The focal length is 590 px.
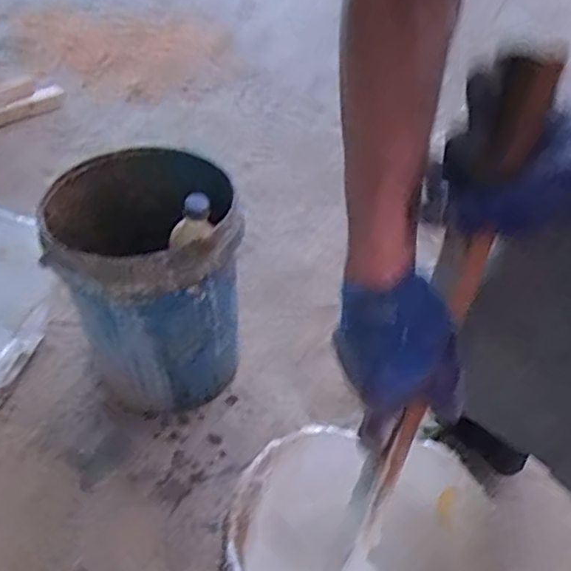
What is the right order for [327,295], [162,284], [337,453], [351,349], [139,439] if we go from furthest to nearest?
[327,295]
[139,439]
[162,284]
[337,453]
[351,349]

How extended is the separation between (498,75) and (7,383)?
1053 mm

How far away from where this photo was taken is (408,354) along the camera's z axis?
406mm

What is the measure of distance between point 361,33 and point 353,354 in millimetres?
217

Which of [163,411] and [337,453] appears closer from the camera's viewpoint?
[337,453]

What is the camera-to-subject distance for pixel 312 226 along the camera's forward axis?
157.7cm

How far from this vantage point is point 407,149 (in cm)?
40.6

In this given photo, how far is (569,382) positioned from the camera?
1.872 ft

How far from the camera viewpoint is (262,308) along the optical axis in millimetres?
1339

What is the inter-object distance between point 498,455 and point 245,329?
0.571 meters

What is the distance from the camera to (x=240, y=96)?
229.3cm

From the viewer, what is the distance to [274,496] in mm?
691

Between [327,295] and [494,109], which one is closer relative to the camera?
[494,109]

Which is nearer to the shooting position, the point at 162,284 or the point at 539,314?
the point at 539,314

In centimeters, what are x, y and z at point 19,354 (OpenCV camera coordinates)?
(-55.0, 14.5, 117.0)

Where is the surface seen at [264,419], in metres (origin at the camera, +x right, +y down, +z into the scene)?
(-0.040, 0.253, 1.074)

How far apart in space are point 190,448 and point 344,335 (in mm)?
660

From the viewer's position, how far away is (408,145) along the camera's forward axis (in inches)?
15.94

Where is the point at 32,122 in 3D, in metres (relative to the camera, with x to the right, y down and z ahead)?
(-0.919, -0.583, 2.153)

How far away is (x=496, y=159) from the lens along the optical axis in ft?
1.295

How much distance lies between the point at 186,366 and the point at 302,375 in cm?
25.6

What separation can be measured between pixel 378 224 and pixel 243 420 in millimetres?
747

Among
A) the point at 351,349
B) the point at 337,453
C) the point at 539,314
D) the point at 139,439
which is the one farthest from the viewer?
the point at 139,439
